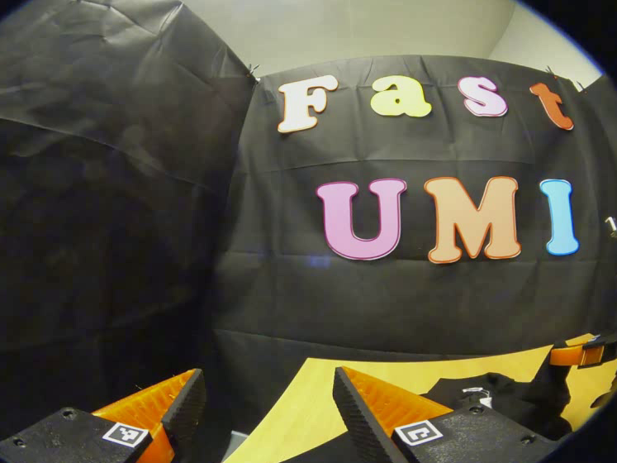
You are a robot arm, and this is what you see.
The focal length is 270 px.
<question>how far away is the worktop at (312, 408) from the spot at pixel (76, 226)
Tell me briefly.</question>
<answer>Close to 23 inches.</answer>
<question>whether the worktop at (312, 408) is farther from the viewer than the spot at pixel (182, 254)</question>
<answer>no</answer>
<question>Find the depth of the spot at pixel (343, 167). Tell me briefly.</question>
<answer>I'd estimate 35 inches.</answer>
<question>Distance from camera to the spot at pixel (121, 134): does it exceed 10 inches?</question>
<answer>yes</answer>
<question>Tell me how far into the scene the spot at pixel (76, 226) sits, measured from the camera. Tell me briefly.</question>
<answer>The camera is 12 inches from the spot at pixel (76, 226).</answer>
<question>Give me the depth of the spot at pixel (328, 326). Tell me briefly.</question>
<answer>Depth: 33 inches.</answer>
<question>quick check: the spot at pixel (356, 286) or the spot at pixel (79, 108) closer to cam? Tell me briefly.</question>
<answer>The spot at pixel (79, 108) is in front.</answer>
